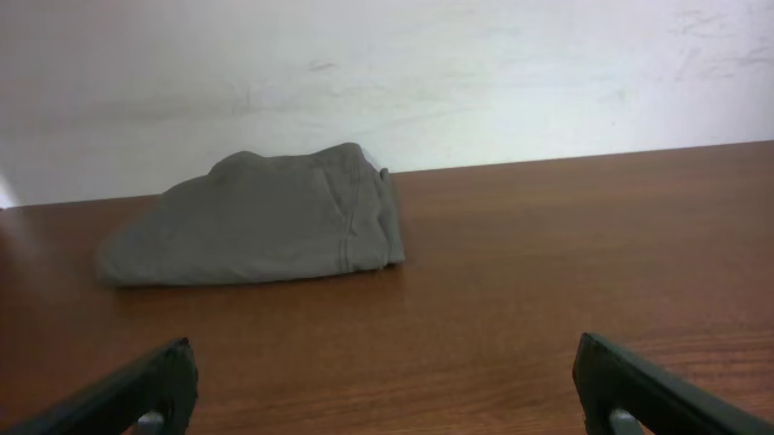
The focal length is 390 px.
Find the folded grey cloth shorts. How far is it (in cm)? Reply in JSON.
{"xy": [260, 218], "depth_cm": 46.2}
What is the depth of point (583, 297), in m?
0.362
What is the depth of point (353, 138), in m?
0.603
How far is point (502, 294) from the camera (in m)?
0.373
